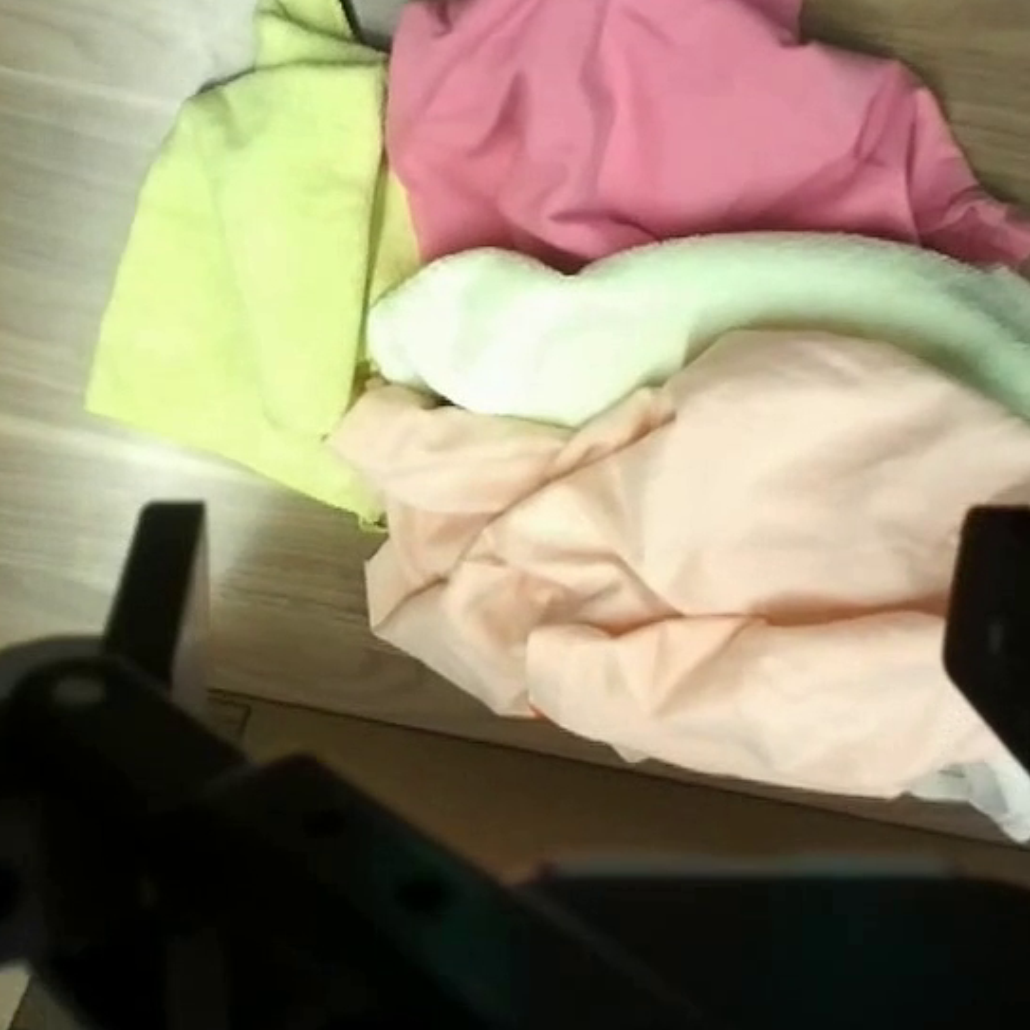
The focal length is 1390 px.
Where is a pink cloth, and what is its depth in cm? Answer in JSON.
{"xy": [659, 573], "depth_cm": 56.2}
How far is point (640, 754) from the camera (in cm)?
65.1
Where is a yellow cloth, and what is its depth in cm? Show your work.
Pixel: (270, 245)
Endpoints: (140, 198), (416, 258)
Span in the image = sqrt((416 - 140)**2 + (258 - 198)**2) = 282 px
True span ~ 12.7 cm
Depth = focal length * true span / span in the image = 1390 * 12.7 / 282 = 62.6 cm
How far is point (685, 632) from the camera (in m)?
0.57
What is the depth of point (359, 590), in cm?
69.7
